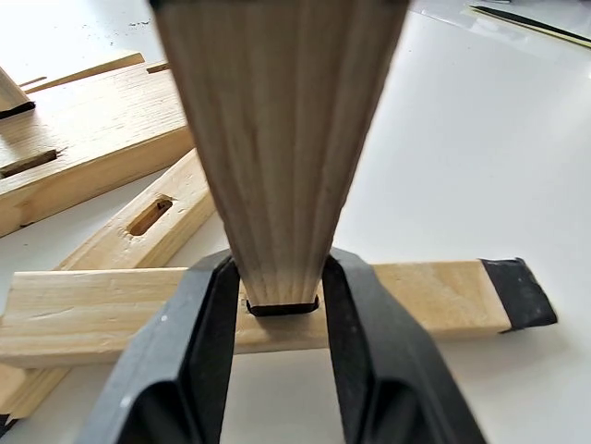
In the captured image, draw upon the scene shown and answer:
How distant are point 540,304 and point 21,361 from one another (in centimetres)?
20.1

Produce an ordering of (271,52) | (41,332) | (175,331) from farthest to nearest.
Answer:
(41,332)
(175,331)
(271,52)

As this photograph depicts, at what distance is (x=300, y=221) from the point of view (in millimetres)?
61

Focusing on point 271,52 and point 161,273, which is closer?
point 271,52

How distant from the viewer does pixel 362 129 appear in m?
0.045

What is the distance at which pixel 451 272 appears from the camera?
0.121 m

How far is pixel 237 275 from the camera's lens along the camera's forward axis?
88 millimetres

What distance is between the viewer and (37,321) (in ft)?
0.326

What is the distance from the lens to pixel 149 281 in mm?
109

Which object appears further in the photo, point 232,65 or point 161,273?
point 161,273

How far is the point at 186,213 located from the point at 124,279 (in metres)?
0.049

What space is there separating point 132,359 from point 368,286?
54 mm

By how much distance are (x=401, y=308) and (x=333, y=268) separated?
0.022 meters

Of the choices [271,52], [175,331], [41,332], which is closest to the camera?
[271,52]

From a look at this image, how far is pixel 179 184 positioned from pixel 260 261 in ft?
0.357

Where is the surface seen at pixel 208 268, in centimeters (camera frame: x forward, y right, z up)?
(7.8, -2.3, -0.9)

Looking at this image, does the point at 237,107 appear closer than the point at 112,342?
Yes

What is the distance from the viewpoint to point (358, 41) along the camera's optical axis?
3.5 cm

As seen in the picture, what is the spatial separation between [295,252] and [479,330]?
91 millimetres

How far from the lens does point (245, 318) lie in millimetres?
106

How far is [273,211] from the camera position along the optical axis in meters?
0.058

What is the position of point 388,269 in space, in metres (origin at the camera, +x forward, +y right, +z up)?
(0.118, 0.041, -0.014)

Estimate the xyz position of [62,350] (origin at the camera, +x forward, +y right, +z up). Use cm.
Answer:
(9.5, -7.8, -3.8)
